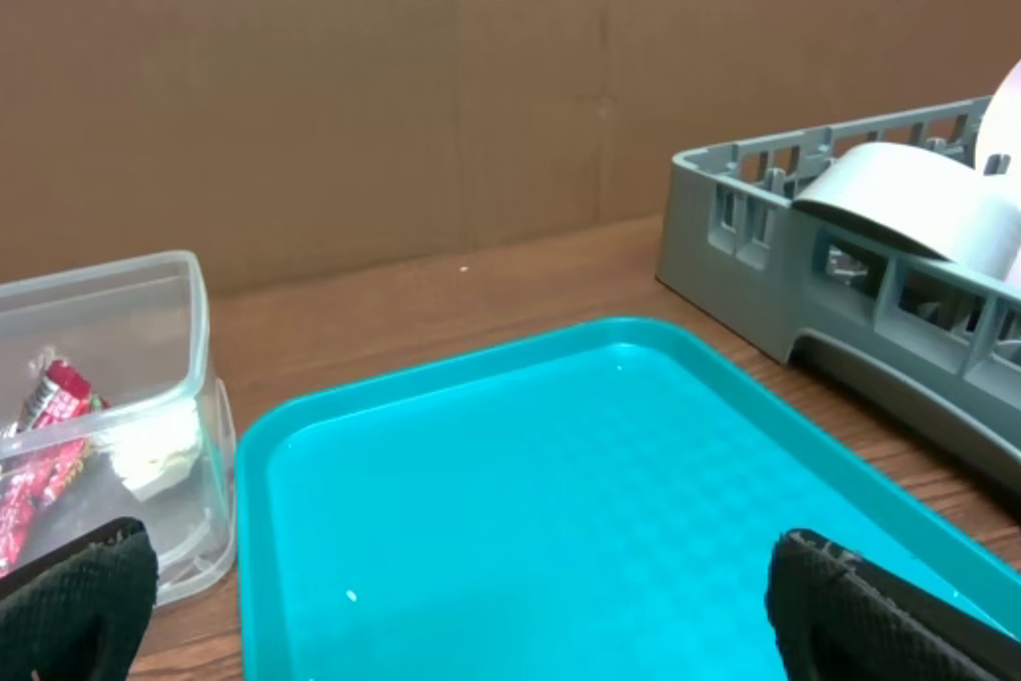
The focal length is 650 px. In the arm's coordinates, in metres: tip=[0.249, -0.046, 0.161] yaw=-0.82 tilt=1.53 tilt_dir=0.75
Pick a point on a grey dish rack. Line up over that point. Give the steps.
Grey dish rack: pixel (966, 353)
Going straight down, the gripper lands: below the image
Offset right in the image ≈ 0.241 m
Offset up in the image ≈ 0.202 m
Image right, in the arm's axes = (cos(yaw), sin(yaw)) = (cos(-0.82), sin(-0.82)) = (0.682, -0.731)
Image up, in the arm's axes = (-sin(yaw), cos(yaw)) = (0.731, 0.682)
Move = offset right × image right + offset up × image up = 0.241 × (0.682, -0.731) + 0.202 × (0.731, 0.682) = (0.312, -0.038) m
Target = tip + move = (0.249, -0.046) + (0.312, -0.038) = (0.561, -0.084) m
Distance to move = √(0.312² + (-0.038)²) = 0.314 m
Lined up to begin with (within 0.02 m)? 0.314 ≥ 0.02, so no
